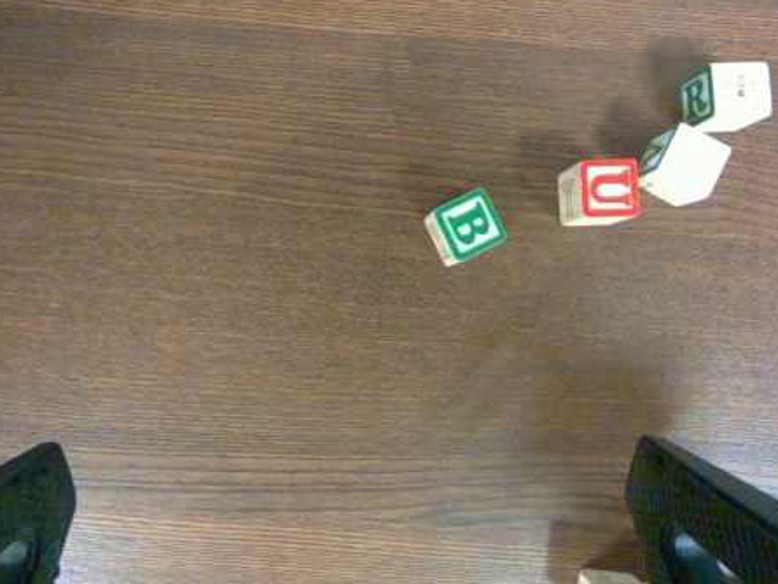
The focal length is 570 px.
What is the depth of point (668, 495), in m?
0.08
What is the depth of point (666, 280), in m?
0.32
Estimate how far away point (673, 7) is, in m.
0.34
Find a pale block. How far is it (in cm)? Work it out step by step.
Position in the image: (728, 91)
Endpoints: (724, 63), (727, 129)
Span in the image = √((727 - 724)² + (129 - 63)²) = 66 px
Real span ≈ 3.5 cm
Distance = focal length · real span / span in the image = 570 · 3.5 / 66 = 30.2 cm
